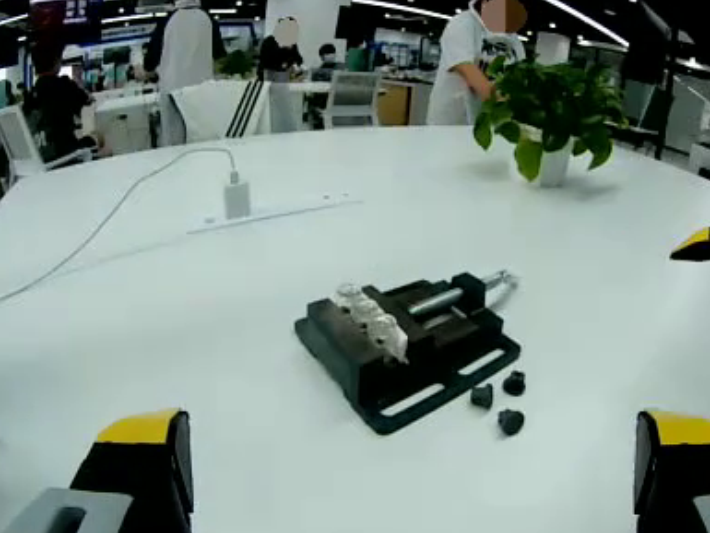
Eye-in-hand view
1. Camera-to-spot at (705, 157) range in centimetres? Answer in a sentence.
The estimated depth of the spot at (705, 157) from the camera is 317.3 cm.
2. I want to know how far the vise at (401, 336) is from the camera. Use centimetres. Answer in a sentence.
The depth of the vise at (401, 336) is 26.1 cm.
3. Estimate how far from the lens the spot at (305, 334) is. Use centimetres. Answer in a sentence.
Seen from the camera, the spot at (305, 334) lies at a depth of 31.4 cm.
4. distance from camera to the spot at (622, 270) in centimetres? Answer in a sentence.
Relative to the camera, the spot at (622, 270) sits at a depth of 44.3 cm.
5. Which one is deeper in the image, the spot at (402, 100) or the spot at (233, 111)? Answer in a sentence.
For the spot at (233, 111) versus the spot at (402, 100), the deeper object is the spot at (402, 100).
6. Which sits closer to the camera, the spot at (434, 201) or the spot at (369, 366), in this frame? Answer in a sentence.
Between the spot at (434, 201) and the spot at (369, 366), the one that comes first in depth is the spot at (369, 366).
